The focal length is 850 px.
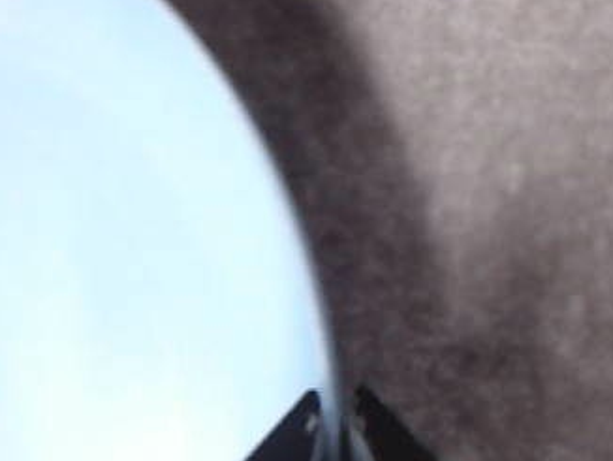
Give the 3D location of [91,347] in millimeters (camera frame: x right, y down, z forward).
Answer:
(-41, 22, 162)

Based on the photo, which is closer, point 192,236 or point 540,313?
point 540,313

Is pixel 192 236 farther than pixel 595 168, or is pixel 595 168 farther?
pixel 192 236

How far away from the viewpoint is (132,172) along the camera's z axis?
0.159 m

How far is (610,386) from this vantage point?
0.124 metres

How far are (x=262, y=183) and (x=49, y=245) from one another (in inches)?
1.92

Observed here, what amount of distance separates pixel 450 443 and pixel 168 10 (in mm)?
91

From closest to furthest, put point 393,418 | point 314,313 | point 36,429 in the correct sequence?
point 393,418 → point 314,313 → point 36,429

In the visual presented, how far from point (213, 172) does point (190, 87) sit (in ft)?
0.052

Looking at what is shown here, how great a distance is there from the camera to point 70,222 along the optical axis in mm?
165

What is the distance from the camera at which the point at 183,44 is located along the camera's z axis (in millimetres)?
154

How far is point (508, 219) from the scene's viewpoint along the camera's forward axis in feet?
0.432

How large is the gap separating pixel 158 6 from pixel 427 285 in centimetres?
7.1

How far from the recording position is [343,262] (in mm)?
144

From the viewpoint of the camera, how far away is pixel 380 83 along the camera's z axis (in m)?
0.143

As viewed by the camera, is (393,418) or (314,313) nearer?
(393,418)

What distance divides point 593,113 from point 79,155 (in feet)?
0.309

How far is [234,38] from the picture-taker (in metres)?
0.157

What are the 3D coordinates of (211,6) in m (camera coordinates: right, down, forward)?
(-0.018, -0.042, 0.159)

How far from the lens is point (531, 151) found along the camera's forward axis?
13.0 cm

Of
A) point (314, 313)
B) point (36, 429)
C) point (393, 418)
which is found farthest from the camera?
point (36, 429)

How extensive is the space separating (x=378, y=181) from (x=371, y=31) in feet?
0.084

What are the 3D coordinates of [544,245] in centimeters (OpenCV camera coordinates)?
(3.7, 0.2, 12.9)
